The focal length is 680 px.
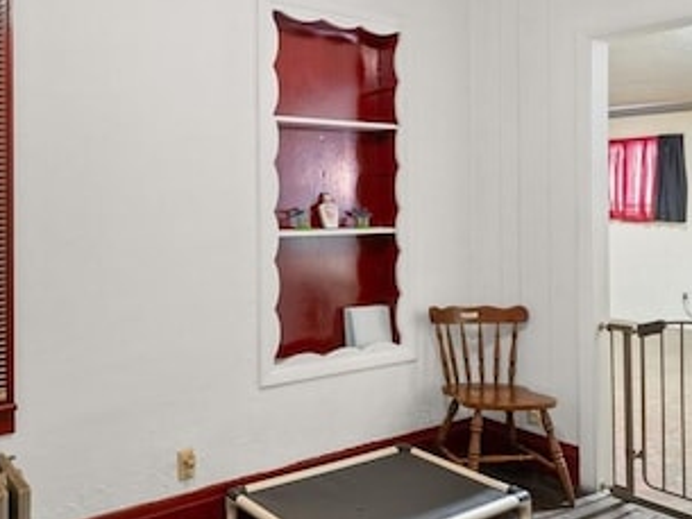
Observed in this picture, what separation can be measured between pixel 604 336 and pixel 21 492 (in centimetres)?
285

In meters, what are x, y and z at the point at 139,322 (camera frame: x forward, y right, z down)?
(2.57, -0.81, 0.25)

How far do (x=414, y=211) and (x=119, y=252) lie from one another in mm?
1703

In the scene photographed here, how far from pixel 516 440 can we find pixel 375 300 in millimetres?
1023

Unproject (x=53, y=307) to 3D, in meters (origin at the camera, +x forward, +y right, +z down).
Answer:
(2.31, -1.06, 0.18)

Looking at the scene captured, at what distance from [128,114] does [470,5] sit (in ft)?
7.36

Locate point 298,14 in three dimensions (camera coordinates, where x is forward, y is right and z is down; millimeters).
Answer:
(3061, -225, -1128)

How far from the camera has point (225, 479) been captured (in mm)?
2901

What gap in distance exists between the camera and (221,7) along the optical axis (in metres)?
2.73

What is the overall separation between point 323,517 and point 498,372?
4.70ft

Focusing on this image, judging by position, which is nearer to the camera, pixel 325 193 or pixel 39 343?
pixel 39 343

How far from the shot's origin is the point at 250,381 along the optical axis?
297 centimetres

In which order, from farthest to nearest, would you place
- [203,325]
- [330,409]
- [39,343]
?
[330,409], [203,325], [39,343]

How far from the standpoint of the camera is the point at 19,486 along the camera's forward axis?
196cm

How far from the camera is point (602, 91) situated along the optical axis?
3.53 meters

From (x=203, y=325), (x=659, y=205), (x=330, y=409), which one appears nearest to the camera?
(x=203, y=325)

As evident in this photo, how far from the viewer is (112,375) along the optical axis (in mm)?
2500

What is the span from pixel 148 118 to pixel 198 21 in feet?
1.57

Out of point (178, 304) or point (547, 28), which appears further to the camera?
point (547, 28)

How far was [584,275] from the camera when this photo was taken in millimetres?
3555

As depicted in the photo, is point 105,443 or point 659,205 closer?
point 105,443

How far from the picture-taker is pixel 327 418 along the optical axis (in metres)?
3.30

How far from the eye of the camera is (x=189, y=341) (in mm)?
2737
